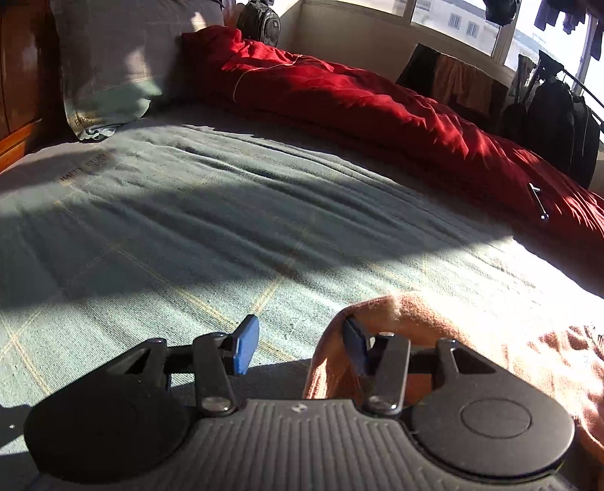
Need the closer of the spot at (457, 90) and the spot at (293, 30) to the camera. the spot at (457, 90)
Tell me the distance from the viewpoint to the spot at (192, 138). Roughly is fine. approximately 0.48 m
Looking at this photo, what's the depth of the spot at (396, 133)? Roughly is fine. approximately 0.53 m
Estimate the distance that separates the spot at (469, 237) and the spot at (95, 96). Roughly is fine. approximately 0.78 m
How far do you reckon the spot at (457, 90) is from the spot at (192, 138)? Roughly is fine. approximately 1.44 m
the depth at the spot at (96, 334)? Roughly is fine. approximately 0.18 m
